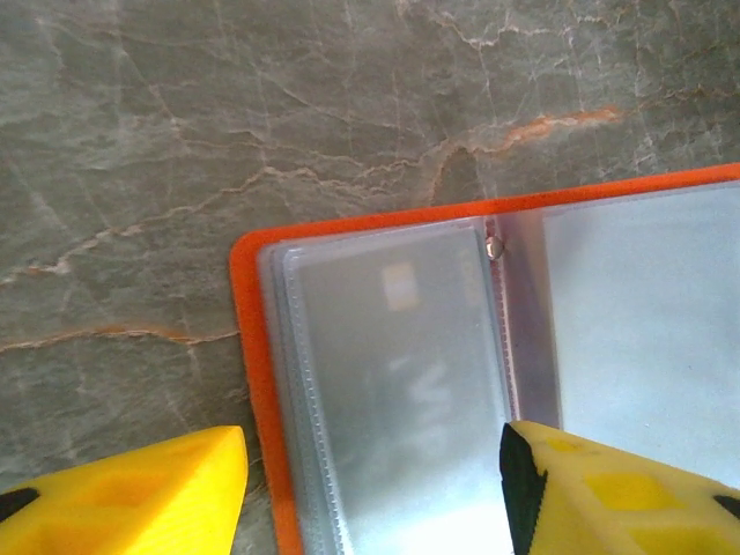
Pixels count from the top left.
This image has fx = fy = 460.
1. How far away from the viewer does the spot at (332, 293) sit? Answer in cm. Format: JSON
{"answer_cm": 10.5}
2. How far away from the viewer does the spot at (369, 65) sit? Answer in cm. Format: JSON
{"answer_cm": 12.1}
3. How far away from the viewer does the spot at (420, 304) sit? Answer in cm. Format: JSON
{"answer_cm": 11.4}
